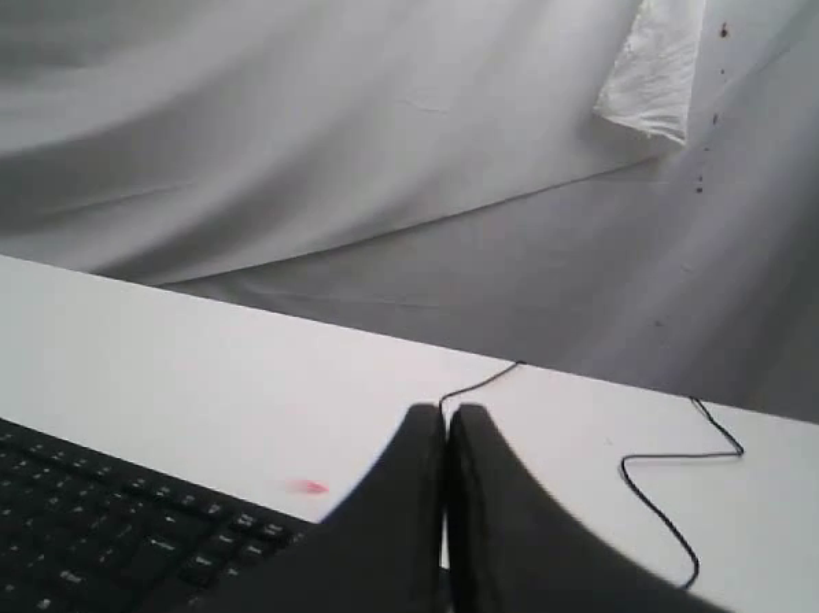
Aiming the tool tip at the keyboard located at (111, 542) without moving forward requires 18.2 cm left and 18.8 cm down.
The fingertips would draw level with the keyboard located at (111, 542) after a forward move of 21.2 cm.
